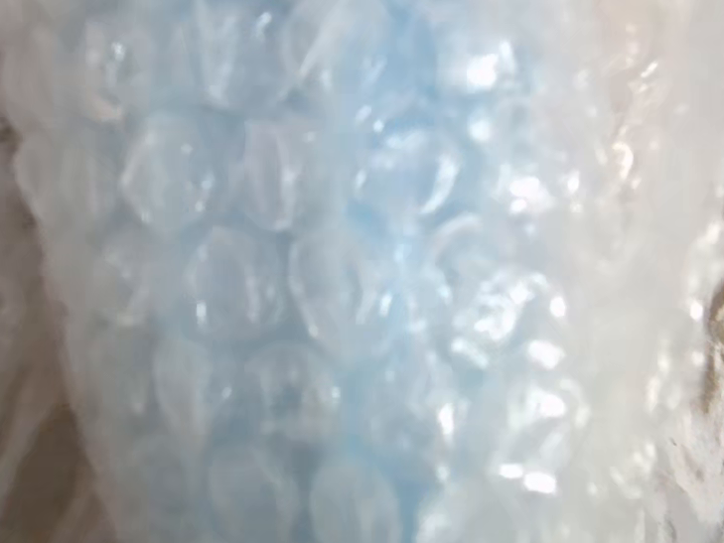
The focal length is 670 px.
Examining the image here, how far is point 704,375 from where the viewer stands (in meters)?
0.18

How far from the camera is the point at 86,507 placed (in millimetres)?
97

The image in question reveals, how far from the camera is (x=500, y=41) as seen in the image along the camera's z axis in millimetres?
62

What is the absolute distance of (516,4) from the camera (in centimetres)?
6.2

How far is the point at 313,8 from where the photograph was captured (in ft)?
0.18

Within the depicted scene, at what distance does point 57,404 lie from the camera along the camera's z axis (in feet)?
0.31
